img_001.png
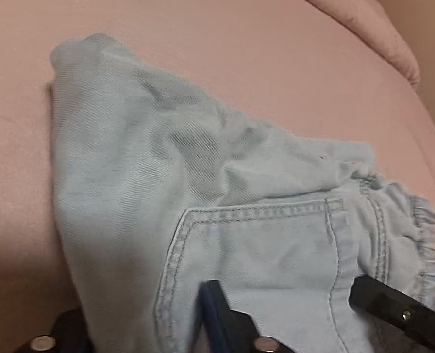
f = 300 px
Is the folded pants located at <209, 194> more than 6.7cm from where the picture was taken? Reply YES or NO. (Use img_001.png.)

YES

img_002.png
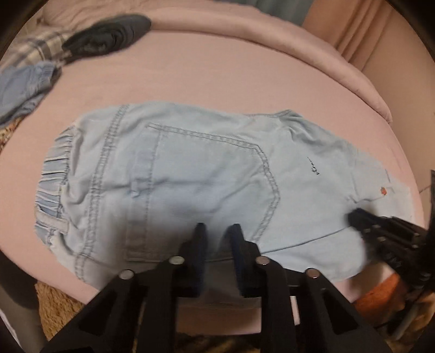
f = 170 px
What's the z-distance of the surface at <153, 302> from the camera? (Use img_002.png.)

4.9cm

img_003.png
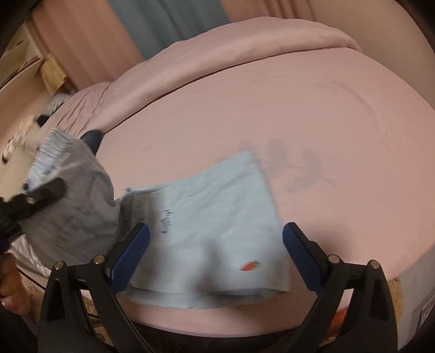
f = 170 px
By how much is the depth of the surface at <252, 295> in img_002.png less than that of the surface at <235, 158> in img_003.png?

19.6cm

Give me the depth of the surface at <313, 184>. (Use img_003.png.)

19.0cm

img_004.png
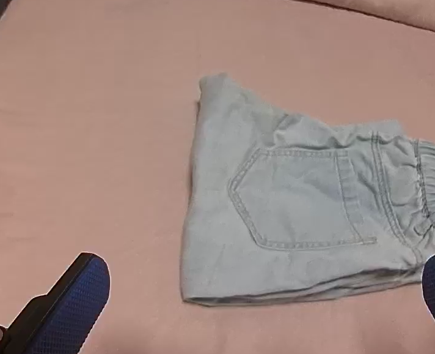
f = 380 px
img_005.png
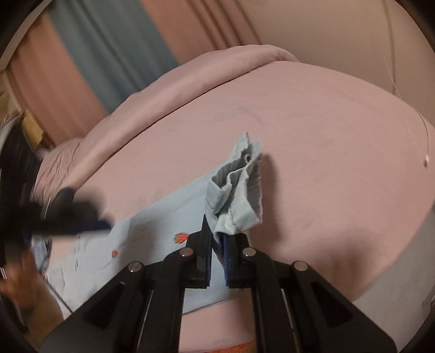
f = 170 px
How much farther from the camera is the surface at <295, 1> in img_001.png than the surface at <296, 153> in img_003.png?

28.8cm

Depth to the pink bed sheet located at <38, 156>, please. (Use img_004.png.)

35.1cm

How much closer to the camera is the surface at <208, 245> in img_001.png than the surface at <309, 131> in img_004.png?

22.5cm

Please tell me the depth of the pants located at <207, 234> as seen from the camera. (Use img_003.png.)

21.0cm

